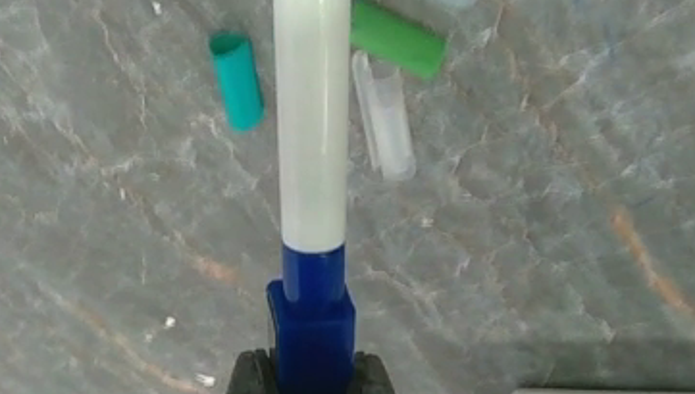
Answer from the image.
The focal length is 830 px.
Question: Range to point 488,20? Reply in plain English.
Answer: The depth of point 488,20 is 9.2 inches.

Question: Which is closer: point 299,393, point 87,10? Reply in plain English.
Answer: Comparing point 299,393 with point 87,10, the nearer to the camera is point 299,393.

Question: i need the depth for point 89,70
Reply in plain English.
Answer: The camera sees point 89,70 at a depth of 11.5 inches.

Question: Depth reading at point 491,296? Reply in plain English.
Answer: Point 491,296 is at a depth of 12.4 inches.

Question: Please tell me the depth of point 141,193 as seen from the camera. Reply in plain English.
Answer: Judging by eye, point 141,193 is 13.0 inches from the camera.

